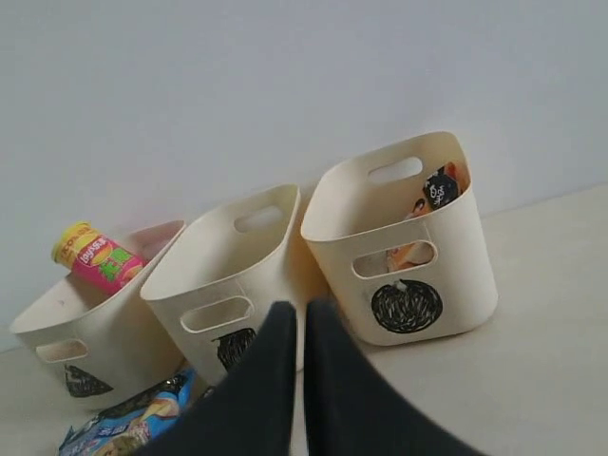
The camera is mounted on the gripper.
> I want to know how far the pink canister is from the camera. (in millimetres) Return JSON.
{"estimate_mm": 657}
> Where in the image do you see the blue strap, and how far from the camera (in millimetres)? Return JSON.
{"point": null, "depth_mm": null}
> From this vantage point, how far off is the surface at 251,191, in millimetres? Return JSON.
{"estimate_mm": 697}
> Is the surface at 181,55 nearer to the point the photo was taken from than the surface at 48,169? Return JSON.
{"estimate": true}
